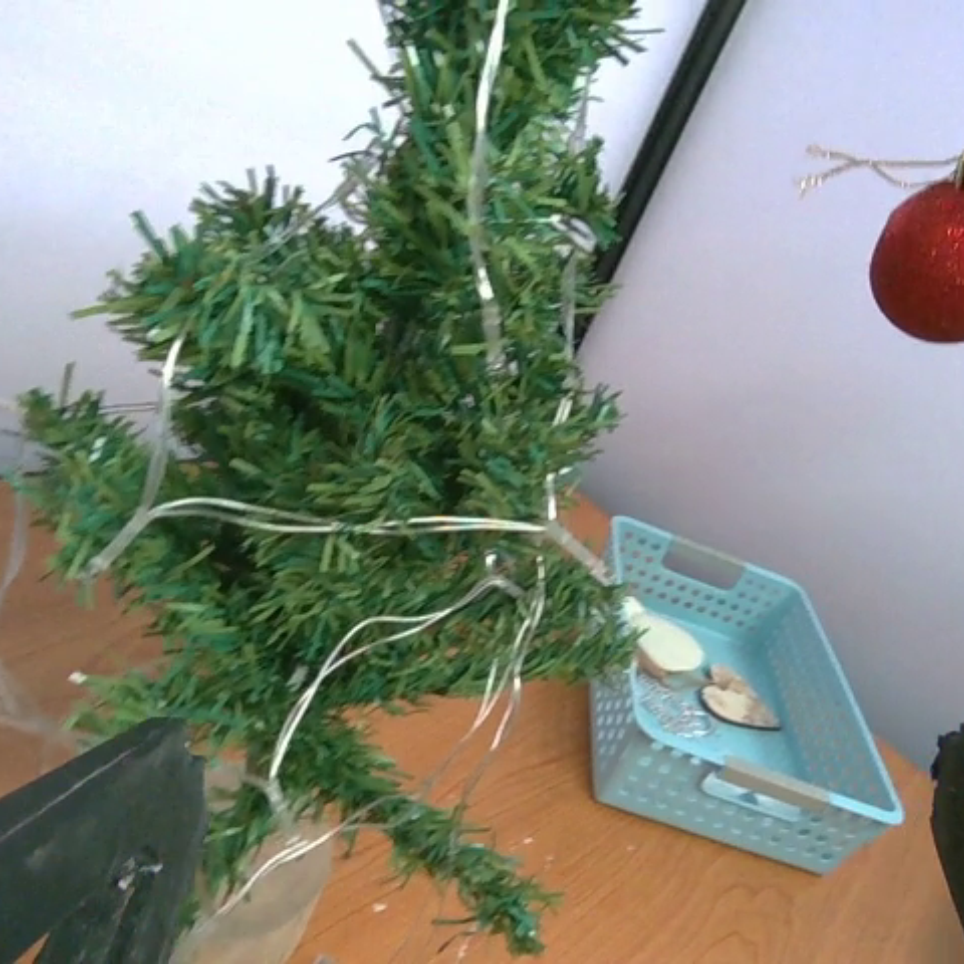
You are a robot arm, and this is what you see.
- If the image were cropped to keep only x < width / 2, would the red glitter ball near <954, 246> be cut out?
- yes
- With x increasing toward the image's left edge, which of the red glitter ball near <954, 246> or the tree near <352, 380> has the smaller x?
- the red glitter ball
